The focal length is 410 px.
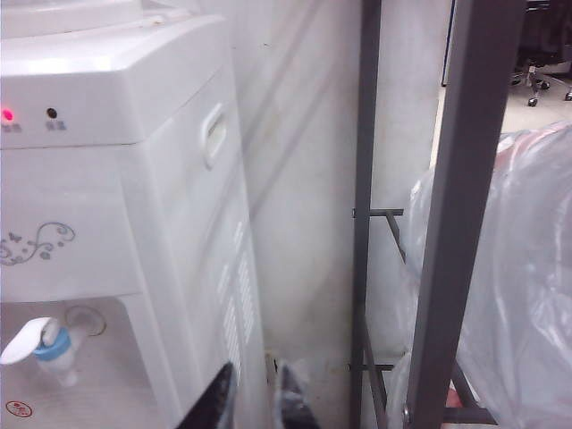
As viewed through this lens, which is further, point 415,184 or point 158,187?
point 415,184

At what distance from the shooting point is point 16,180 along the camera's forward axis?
231mm

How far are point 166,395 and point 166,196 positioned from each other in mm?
171

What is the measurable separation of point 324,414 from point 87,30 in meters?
0.767

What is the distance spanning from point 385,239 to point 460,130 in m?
0.386

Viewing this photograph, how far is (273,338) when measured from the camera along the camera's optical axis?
0.711 m

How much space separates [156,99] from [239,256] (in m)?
0.287

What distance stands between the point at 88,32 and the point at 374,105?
0.317 metres

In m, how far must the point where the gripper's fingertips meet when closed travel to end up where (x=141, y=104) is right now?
0.175

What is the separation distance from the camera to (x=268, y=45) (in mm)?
477

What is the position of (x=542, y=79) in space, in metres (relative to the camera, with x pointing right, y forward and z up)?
(1.548, 2.507, 0.824)

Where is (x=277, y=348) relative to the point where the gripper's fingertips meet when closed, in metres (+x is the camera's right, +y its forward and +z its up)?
(-0.015, 0.627, -0.202)

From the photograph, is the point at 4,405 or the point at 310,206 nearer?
the point at 4,405

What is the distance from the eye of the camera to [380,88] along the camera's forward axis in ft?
1.633

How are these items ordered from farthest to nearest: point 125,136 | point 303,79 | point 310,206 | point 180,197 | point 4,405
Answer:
1. point 310,206
2. point 303,79
3. point 4,405
4. point 180,197
5. point 125,136

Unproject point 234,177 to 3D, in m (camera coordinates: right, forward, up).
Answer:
(-0.067, 0.483, 0.043)

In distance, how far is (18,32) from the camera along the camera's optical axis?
0.263 m

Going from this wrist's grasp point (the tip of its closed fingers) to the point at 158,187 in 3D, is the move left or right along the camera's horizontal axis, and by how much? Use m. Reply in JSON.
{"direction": "left", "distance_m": 0.071}

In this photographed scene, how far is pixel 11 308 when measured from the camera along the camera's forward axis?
284mm

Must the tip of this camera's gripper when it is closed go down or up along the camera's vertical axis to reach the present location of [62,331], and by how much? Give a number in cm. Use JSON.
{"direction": "down", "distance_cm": 4.6}

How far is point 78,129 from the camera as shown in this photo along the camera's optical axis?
21.6cm

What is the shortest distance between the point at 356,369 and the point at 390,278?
19.5 cm

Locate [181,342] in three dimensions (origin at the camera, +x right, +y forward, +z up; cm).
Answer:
(-8.0, 30.0, -9.5)

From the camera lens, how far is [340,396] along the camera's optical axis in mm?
778

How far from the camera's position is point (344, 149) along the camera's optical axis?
1.755ft

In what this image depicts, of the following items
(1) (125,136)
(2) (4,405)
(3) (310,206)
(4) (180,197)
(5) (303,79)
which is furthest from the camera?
(3) (310,206)

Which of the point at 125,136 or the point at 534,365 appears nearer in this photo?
the point at 125,136
